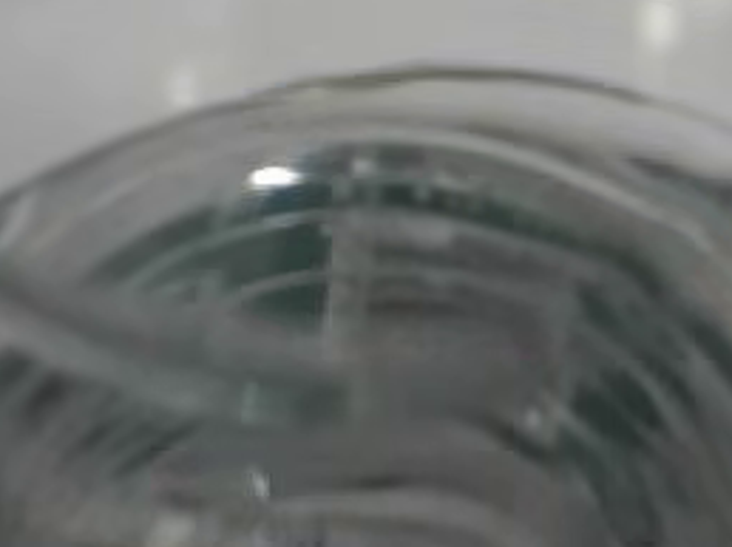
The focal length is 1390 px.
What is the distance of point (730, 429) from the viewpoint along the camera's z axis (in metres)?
0.112

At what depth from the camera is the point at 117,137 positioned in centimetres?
22.2

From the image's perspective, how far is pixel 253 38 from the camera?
9.84 inches

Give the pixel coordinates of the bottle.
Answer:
(418, 276)

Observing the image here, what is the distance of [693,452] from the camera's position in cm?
11.0

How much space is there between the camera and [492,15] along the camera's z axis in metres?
0.259

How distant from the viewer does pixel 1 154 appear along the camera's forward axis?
22.3cm

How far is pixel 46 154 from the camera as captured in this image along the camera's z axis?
0.223 m
